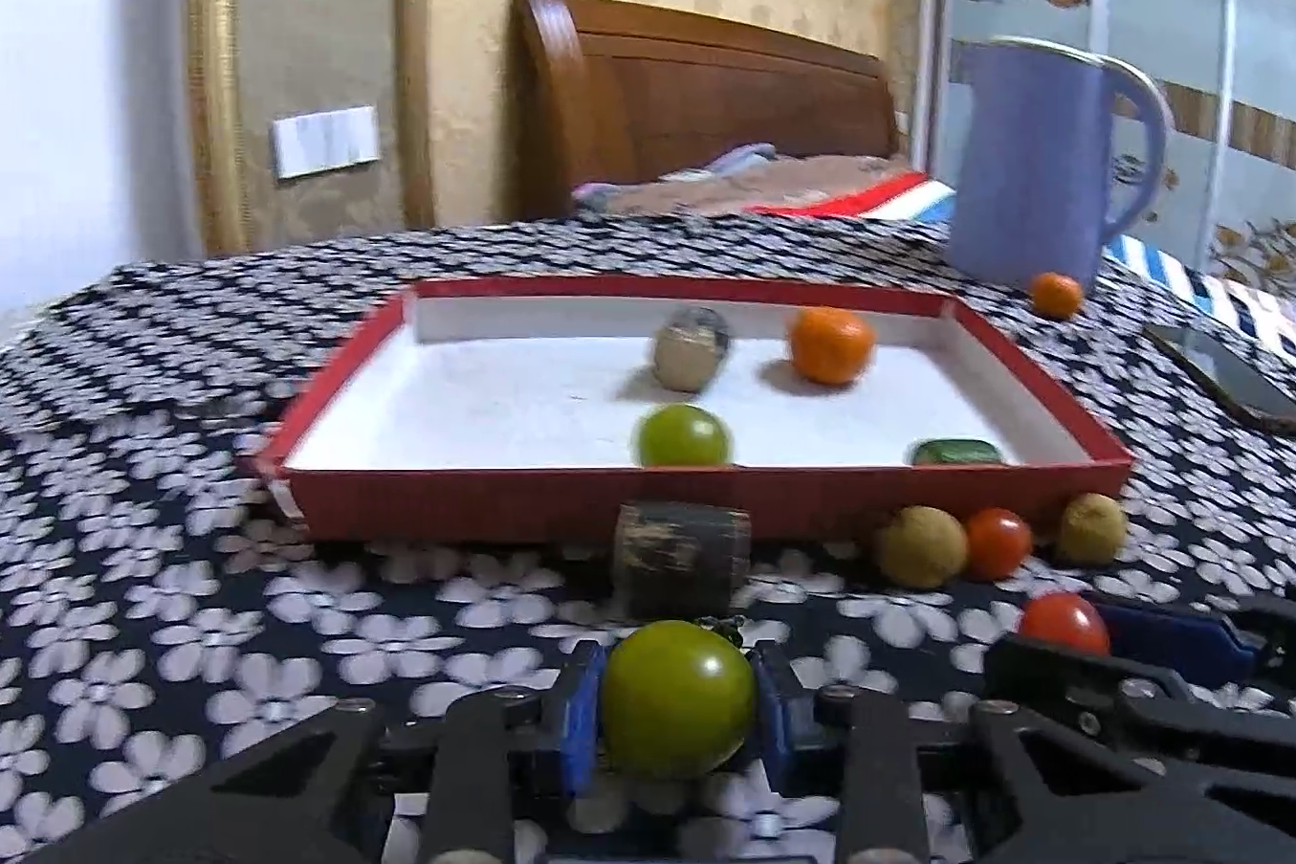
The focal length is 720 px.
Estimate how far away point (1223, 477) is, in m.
0.299
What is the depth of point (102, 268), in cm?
74.2
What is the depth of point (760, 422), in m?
0.317
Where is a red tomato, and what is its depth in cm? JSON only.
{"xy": [1067, 620], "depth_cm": 15.6}
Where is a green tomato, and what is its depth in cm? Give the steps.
Location: (680, 434)
Endpoints: (636, 435), (728, 435)
Size in the image = 728 - 636 = 92 px
Real size ~ 3.3 cm
Depth = focal length * real size / size in the image = 720 * 3.3 / 92 = 25.8 cm
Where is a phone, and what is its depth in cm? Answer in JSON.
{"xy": [1227, 378], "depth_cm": 39.5}
